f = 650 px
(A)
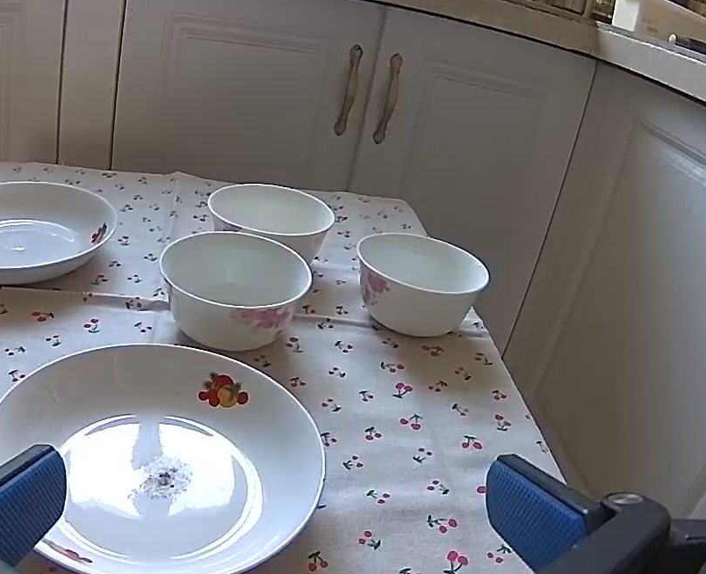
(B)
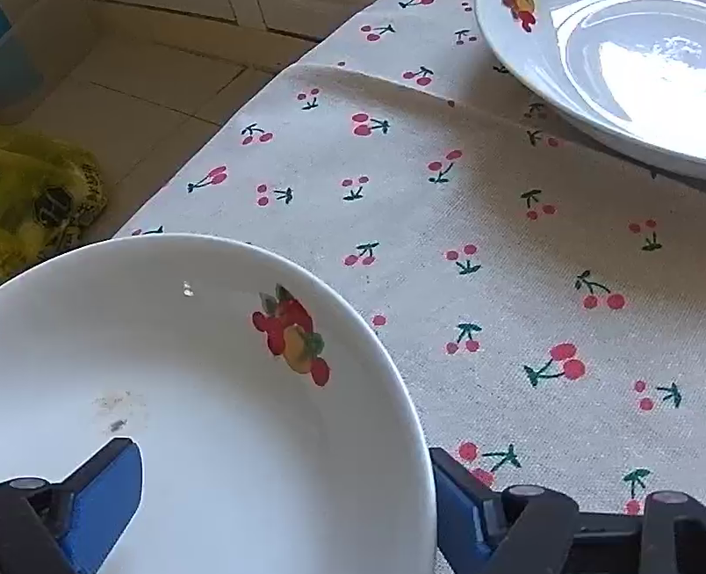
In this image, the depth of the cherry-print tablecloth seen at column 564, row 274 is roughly 19.6 cm.
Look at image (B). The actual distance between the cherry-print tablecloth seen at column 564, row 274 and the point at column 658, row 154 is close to 4.8 cm.
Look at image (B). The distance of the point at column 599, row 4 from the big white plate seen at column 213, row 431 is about 25.5 cm.
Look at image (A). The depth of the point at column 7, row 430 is 30.7 cm.
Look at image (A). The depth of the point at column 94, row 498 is 30.7 cm.
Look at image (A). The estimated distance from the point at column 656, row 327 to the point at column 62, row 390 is 77.1 cm.
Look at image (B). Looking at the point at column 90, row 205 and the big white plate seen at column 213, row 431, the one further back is the point at column 90, row 205.
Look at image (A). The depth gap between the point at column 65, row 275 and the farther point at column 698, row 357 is 24.9 cm.
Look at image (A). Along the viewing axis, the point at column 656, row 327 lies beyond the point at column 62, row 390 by 49.3 cm.
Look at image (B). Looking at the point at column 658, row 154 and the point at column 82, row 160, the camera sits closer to the point at column 658, row 154.
